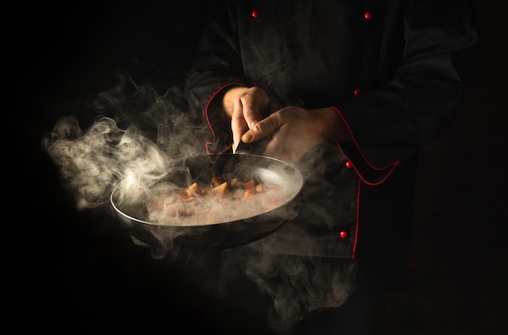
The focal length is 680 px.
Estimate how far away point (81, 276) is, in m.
1.365
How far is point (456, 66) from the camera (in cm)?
118.8
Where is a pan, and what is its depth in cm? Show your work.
Position in the image: (219, 228)
Edge pixels: (122, 221), (302, 184)
Size in the image = √((302 − 122)² + (221 − 184)²) = 184 px
Physical size ≈ 27.0 cm
Depth = focal length × physical size ÷ size in the image = 680 × 27.0 ÷ 184 = 99.8 cm
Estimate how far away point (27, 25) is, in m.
1.210
